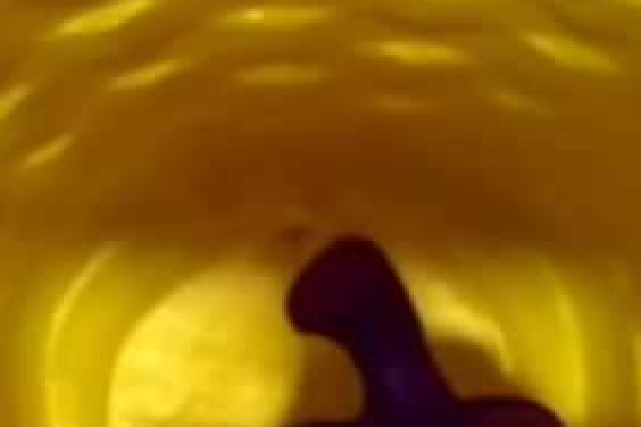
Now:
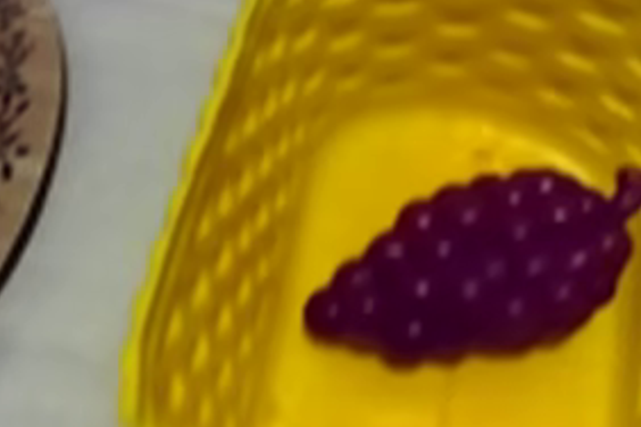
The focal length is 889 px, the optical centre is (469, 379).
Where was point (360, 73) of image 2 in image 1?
[24, 216]
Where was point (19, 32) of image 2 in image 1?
out of view
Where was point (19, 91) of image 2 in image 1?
out of view
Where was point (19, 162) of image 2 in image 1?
out of view
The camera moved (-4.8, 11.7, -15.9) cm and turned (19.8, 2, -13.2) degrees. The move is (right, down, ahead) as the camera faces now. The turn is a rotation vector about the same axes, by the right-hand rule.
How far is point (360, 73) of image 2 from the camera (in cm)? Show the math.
Same point in image 1: (24, 216)
Lens distortion: too large to triangulate
Depth by eye ≈ 31.5 cm
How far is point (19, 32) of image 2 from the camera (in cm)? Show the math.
Same point in image 1: out of view, so can't triangulate
Depth by eye ≈ 31.9 cm
